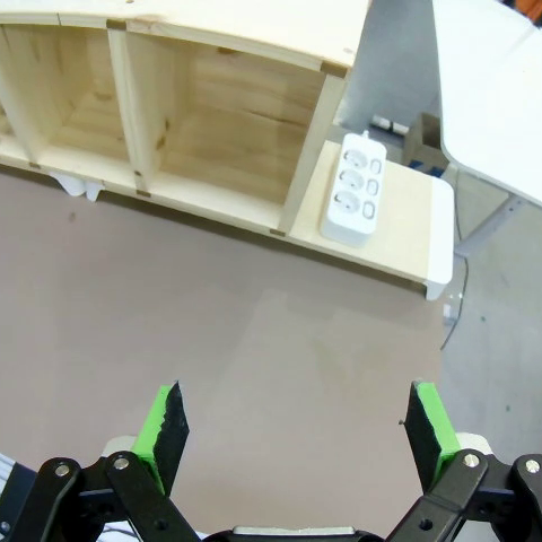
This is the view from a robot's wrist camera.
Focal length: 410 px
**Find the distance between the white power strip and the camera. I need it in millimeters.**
554 millimeters.

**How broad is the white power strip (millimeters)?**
70 millimeters.

